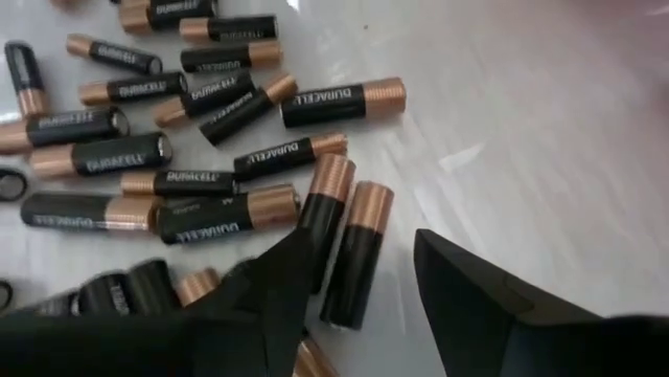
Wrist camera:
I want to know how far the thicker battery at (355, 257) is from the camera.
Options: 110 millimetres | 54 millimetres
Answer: 110 millimetres
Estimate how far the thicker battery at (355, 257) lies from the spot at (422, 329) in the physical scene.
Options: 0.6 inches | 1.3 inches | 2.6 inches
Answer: 1.3 inches
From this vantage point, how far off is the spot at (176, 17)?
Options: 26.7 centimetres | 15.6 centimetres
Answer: 15.6 centimetres
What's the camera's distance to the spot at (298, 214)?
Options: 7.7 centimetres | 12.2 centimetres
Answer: 12.2 centimetres
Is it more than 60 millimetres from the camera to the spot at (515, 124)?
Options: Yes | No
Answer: Yes
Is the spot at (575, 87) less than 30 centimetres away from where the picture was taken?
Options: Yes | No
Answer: Yes
